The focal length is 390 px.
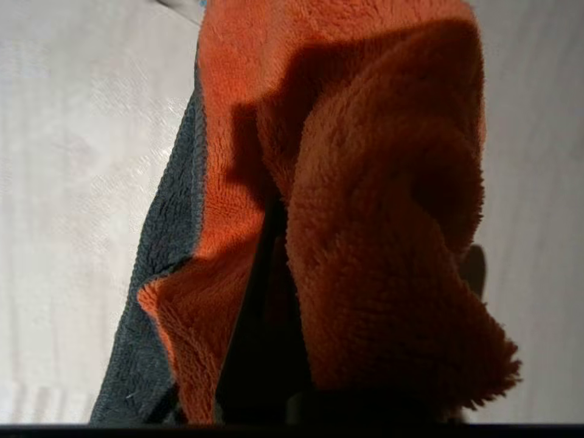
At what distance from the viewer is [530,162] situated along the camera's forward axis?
167 mm

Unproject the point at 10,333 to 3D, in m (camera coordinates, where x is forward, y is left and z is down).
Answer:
(0.164, 0.120, 0.049)

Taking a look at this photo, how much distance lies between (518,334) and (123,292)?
0.176 metres

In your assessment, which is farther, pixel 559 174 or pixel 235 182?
pixel 559 174

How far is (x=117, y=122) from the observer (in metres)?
0.155

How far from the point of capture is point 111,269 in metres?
0.163

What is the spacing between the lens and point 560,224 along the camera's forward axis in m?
0.171

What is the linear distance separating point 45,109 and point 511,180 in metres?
0.194

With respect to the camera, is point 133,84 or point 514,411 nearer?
point 133,84

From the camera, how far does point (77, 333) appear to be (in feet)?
0.542

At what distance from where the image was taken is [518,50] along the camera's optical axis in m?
0.161

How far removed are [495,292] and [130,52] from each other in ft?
0.605

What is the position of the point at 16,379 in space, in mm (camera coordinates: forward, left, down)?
(168, 120, 70)

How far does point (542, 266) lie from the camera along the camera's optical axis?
0.174m

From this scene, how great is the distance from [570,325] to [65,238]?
0.735 ft

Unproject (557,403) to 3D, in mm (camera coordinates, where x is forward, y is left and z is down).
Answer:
(186, -126, 88)

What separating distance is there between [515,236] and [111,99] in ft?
0.585

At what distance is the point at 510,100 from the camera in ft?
0.537

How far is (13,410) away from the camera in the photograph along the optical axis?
0.170 metres

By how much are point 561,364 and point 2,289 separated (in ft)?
0.818
